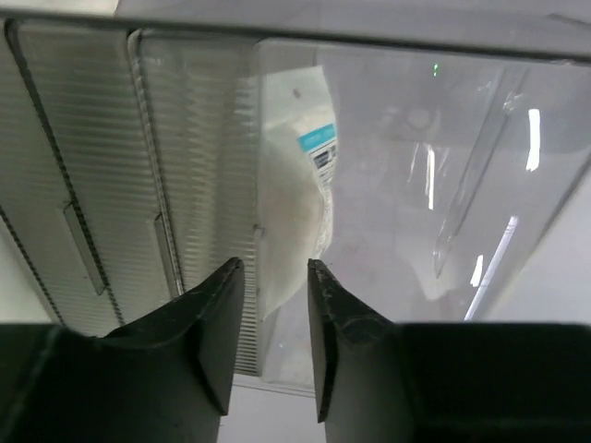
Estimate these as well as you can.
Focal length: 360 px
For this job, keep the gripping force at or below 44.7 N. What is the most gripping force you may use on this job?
44.7 N
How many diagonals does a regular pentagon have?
A regular pentagon has five diagonals.
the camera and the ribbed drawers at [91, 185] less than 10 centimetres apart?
No
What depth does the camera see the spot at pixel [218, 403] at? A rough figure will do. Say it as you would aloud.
Nine centimetres
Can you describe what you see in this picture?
Two black gripper fingers are in front of a smooth, shiny grey plastic compartment with a whitish packet inside, next to ribbed grey panels.
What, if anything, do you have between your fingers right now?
My fingers are apart and don't appear to be holding anything.
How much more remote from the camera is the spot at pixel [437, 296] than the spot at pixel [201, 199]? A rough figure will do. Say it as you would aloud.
Eighteen centimetres
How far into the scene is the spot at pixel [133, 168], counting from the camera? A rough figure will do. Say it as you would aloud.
Eighteen centimetres
